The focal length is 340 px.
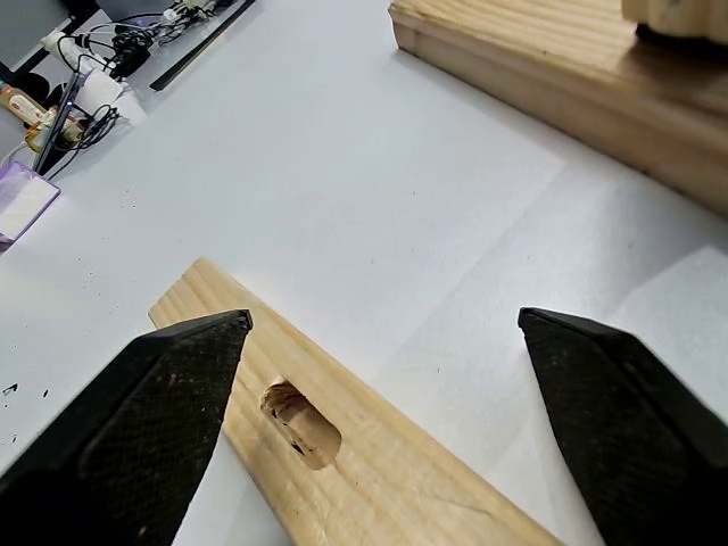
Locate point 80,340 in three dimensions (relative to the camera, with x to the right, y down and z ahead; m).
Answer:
(-0.161, 0.025, 0.189)

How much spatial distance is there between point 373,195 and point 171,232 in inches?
5.33

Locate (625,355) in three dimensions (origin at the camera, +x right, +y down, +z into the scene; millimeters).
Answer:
(46, 11, 63)

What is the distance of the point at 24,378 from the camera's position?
0.193m

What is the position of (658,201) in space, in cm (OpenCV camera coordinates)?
(8.8, -2.9, 10.7)

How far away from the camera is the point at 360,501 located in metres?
0.082

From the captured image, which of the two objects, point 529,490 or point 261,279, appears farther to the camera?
point 261,279

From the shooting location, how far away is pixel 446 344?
109mm

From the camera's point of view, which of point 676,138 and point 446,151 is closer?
point 676,138

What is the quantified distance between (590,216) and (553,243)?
1.5cm

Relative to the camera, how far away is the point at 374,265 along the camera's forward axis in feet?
0.450

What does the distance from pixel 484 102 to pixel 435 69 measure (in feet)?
0.160

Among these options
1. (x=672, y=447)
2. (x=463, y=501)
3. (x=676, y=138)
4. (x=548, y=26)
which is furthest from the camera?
(x=548, y=26)

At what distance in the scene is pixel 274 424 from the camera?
103 mm

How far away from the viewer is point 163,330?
75 mm

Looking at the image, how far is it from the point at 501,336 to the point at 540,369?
0.062ft

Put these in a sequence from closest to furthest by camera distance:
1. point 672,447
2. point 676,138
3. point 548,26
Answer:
point 672,447, point 676,138, point 548,26

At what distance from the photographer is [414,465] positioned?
0.081 m

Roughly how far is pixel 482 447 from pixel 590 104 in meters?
0.120

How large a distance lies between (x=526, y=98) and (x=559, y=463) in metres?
0.138

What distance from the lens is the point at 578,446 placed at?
7.2 centimetres

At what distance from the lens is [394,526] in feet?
0.250

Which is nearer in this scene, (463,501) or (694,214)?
(463,501)
